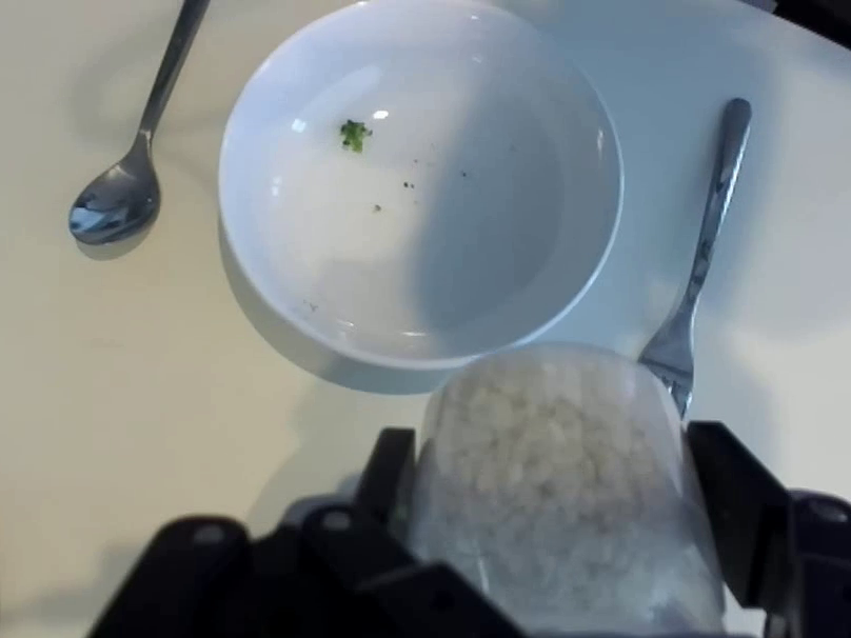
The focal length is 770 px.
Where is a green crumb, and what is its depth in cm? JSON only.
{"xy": [351, 130], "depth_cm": 39.0}
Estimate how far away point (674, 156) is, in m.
0.401
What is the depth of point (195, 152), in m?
0.404
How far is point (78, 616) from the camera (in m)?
0.352
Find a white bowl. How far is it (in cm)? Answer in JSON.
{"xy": [421, 243], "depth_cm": 38.3}
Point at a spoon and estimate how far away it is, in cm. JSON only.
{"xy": [113, 212], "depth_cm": 37.7}
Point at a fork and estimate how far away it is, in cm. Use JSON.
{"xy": [670, 351], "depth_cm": 37.5}
